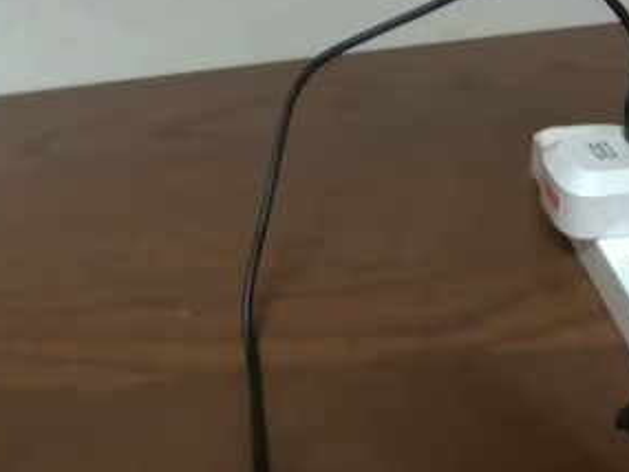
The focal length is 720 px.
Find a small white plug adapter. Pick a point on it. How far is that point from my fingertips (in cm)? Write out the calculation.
Where the fingertips would meet: pixel (281, 429), depth ≈ 9.5 cm
Small white plug adapter: pixel (621, 188), depth ≈ 31.7 cm
Ahead = object depth − fingertip depth = 31.7 − 9.5 = 22.2 cm
Right of the fingertips ≈ 15.1 cm
Down from the fingertips ≈ -2.5 cm
Total distance = √(ahead² + right² + down²) = √(22.2² + 15.1² + (-2.5)²) = 27.0 cm
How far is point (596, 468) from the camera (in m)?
0.256
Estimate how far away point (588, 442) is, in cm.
26.5
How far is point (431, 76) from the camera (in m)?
0.537
